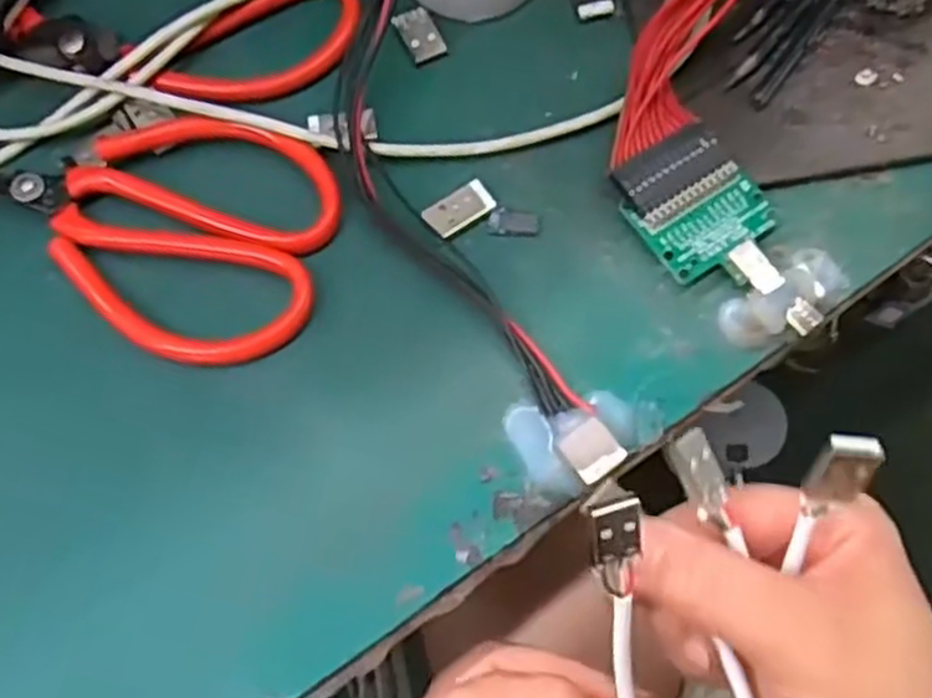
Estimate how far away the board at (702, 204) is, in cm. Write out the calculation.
Edges: (639, 152), (722, 265)
Real size ≈ 4.1 cm
Apparent size = √((722 − 639)² + (265 − 152)²) = 140 px
Focal length ≈ 860 px
Depth = focal length × real size / apparent size = 860 × 4.1 / 140 = 25.2 cm
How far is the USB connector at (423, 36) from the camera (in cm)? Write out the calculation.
Edges: (406, 11), (433, 59)
Real size ≈ 1.8 cm
Apparent size = √((433 − 406)² + (59 − 11)²) = 55 px
Depth = focal length × real size / apparent size = 860 × 1.8 / 55 = 28.1 cm
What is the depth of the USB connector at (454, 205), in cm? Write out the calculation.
Edges: (431, 228), (489, 191)
Real size ≈ 2.1 cm
Apparent size = √((489 − 431)² + (228 − 191)²) = 69 px
Depth = focal length × real size / apparent size = 860 × 2.1 / 69 = 26.2 cm
